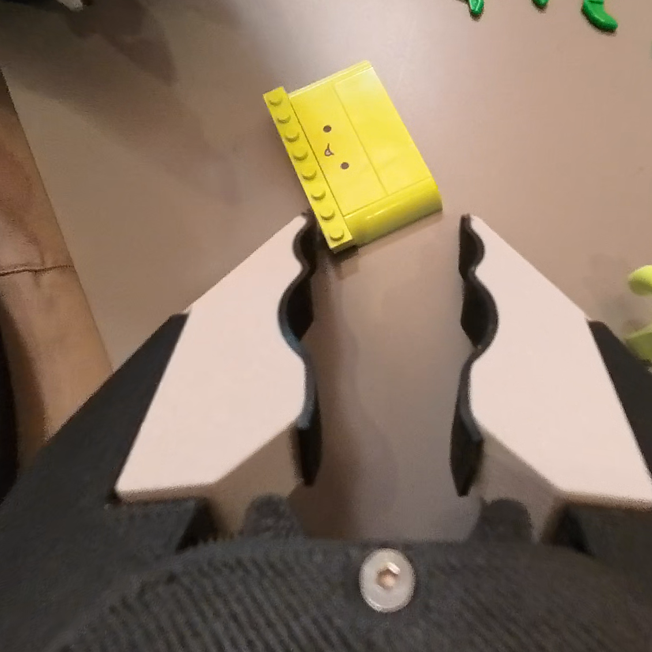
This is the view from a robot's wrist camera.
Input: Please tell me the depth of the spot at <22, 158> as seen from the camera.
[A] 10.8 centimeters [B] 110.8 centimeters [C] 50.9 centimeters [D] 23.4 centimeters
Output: [D]
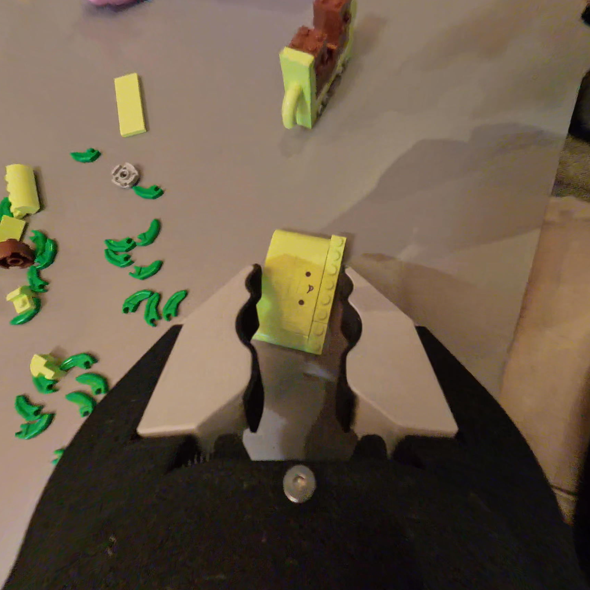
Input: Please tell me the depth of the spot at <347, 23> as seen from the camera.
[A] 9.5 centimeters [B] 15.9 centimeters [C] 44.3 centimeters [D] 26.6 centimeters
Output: [B]
